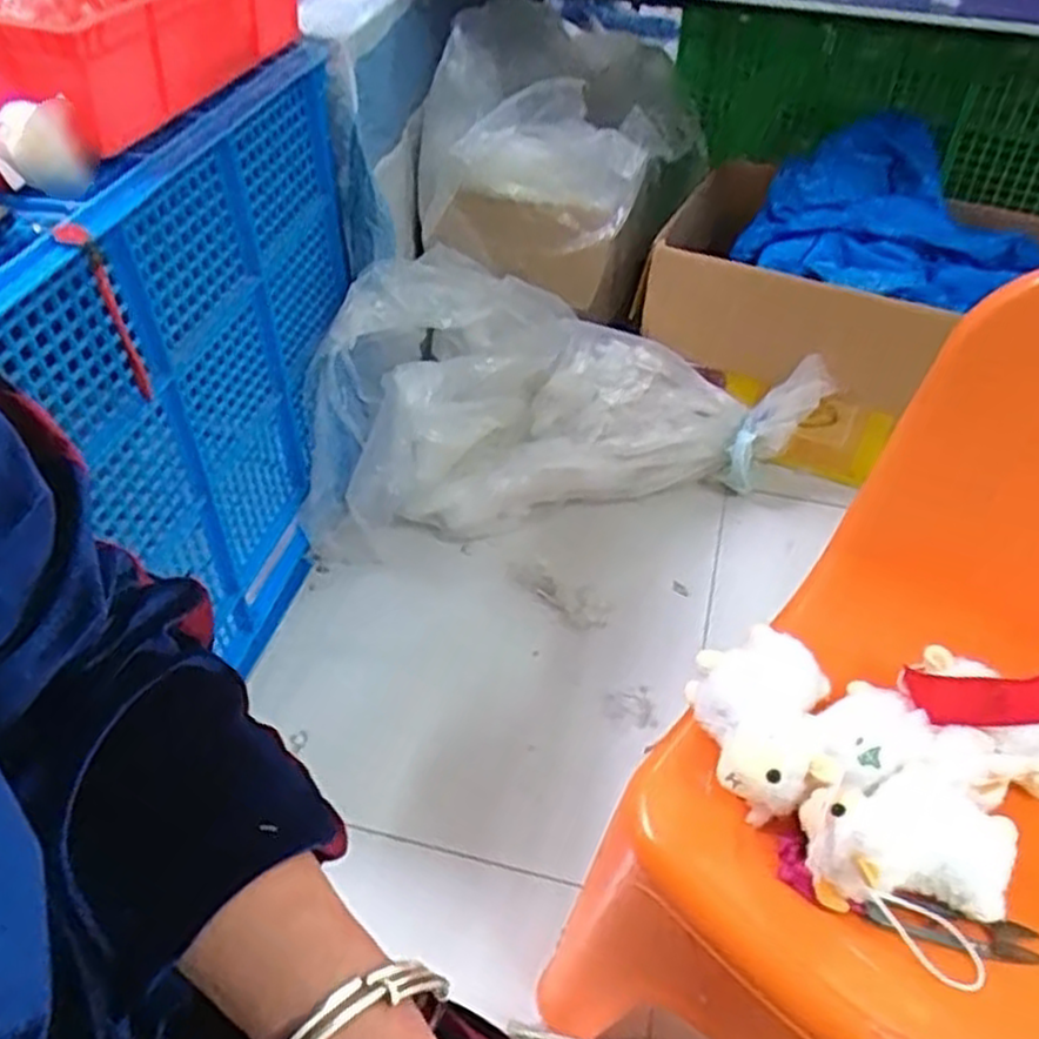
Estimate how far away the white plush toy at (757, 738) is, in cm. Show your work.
Edges: (712, 649), (786, 815)
True size ≈ 11.6 cm
Size in pixels = √((786 - 712)² + (815 - 649)²) = 182 px
Focal length ≈ 890 px
Depth = focal length · true size / size in pixels = 890 · 11.6 / 182 = 56.7 cm
